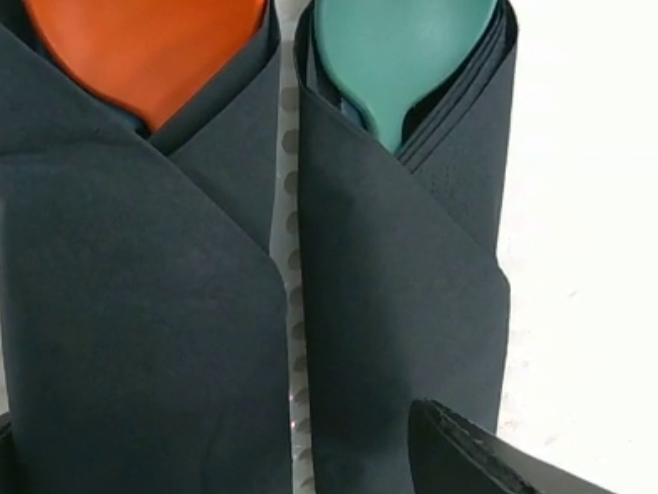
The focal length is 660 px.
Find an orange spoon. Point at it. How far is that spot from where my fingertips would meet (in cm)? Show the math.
Where the fingertips would meet: pixel (230, 411), depth: about 14.9 cm
Orange spoon: pixel (143, 10), depth: about 9.6 cm
Ahead = object depth - fingertip depth = 9.6 - 14.9 = -5.3 cm
Right of the fingertips: about -1.1 cm
Down from the fingertips: about -6.5 cm
Distance = sqrt(ahead^2 + right^2 + down^2) = sqrt((-5.3)^2 + (-1.1)^2 + (-6.5)^2) = 8.5 cm
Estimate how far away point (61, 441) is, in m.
0.115
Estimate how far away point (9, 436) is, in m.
0.123
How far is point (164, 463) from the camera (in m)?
0.122
